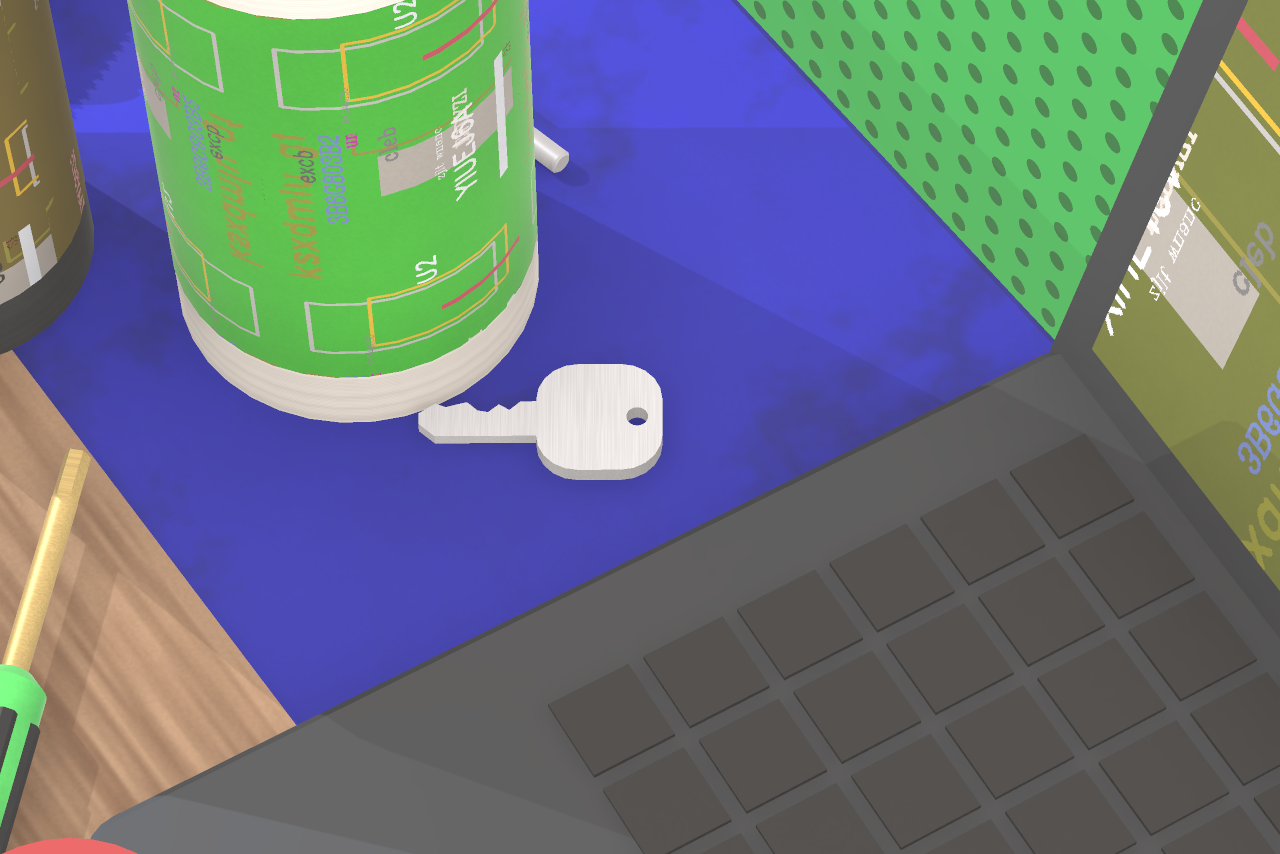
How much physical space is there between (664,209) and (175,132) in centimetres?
11.7

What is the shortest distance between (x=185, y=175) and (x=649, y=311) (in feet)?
0.34

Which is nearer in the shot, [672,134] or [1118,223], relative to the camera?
[1118,223]

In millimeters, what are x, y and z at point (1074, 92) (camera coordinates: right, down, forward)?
(132, -101, 1186)

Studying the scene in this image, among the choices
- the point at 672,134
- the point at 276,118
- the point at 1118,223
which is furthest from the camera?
the point at 672,134

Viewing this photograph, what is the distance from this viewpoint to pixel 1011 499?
27.51 inches

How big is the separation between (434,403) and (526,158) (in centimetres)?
5.4

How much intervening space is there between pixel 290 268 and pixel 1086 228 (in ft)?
1.90

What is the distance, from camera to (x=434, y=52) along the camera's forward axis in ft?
2.11

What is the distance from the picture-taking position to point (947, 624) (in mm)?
685

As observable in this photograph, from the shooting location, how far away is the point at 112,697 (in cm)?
69.2

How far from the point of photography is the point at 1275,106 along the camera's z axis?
0.64 m

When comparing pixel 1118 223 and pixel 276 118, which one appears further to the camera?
pixel 1118 223

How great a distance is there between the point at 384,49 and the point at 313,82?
1.3 centimetres

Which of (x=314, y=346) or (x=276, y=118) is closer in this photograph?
(x=276, y=118)

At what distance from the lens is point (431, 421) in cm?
72.1

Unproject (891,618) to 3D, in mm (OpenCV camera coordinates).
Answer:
(44, 34, 685)

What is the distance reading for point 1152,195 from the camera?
0.68 metres

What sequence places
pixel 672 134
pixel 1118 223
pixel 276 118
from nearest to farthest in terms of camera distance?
pixel 276 118
pixel 1118 223
pixel 672 134

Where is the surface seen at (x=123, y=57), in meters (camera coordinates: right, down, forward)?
(-0.102, -0.073, 0.772)

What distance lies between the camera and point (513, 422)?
0.72m

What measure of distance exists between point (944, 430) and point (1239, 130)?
8.7 cm

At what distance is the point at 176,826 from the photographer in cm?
66.5
